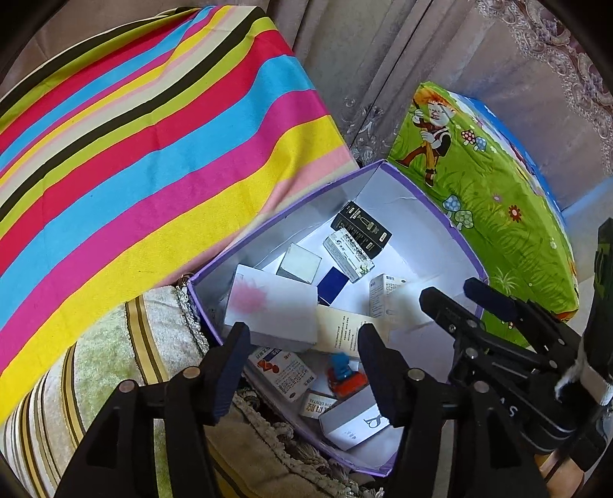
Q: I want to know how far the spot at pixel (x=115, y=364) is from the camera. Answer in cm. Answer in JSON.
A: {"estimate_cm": 9.6}
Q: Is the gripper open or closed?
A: It is open.
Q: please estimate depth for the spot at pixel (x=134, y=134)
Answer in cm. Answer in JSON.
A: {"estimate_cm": 21.5}
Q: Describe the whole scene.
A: An open white box with a purple rim holds a jumble of small boxes and other items, and a green cartoon-printed lid sits beside it. A brightly striped cloth and a paler striped fabric with a fringe lie next to the box, with grey curtains behind. Black robotic gripper parts reach in from the bottom and the right.
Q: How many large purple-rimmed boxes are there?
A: There is one large purple-rimmed box.
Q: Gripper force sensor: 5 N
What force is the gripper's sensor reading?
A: The gripper's force sensor reads 5 N.
